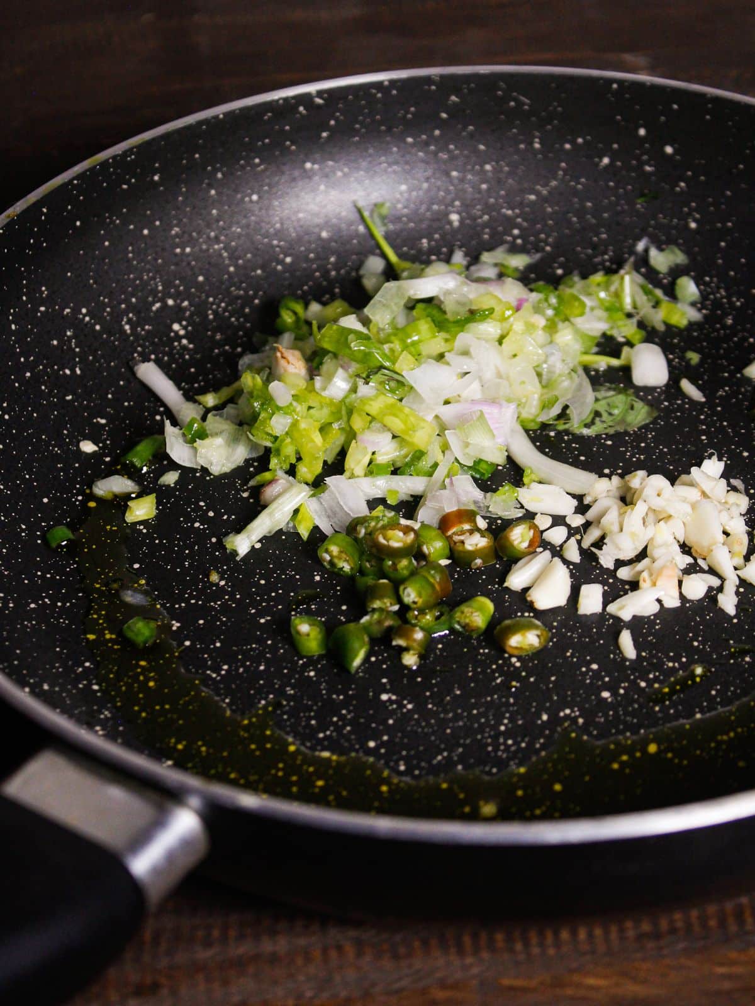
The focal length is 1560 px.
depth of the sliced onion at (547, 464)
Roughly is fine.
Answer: 15 in
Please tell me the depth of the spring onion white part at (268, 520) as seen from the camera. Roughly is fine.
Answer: 15 in
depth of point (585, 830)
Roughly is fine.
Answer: 11 in
